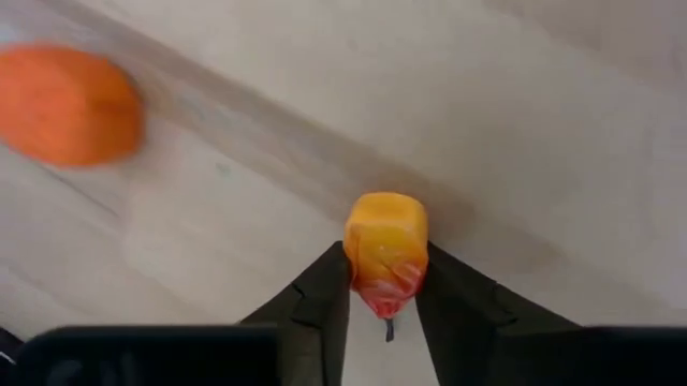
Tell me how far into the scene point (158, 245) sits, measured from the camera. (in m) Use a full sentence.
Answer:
The depth of point (158, 245) is 0.140 m.
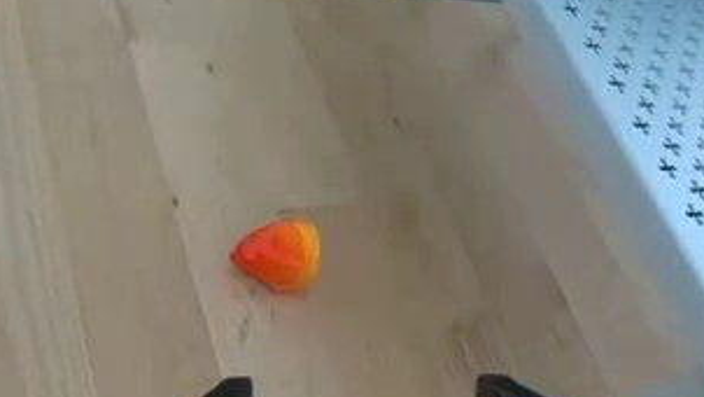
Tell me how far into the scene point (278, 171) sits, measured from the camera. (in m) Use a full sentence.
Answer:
The depth of point (278, 171) is 0.349 m.
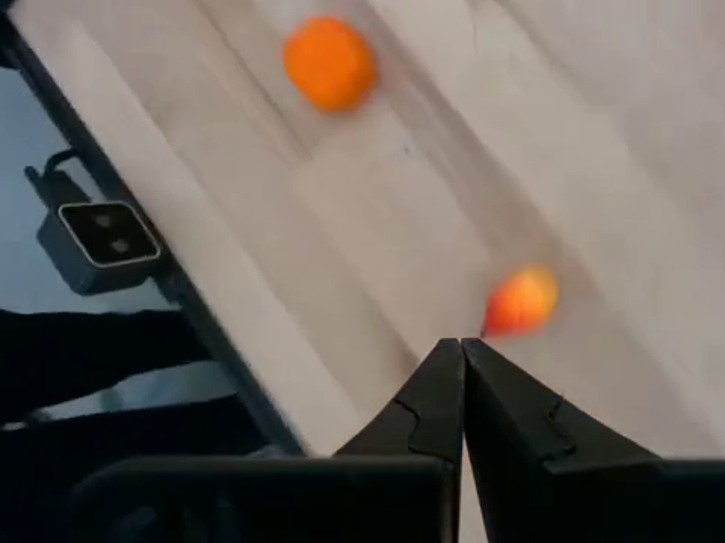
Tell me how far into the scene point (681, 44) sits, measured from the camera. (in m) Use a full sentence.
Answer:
The depth of point (681, 44) is 0.181 m.
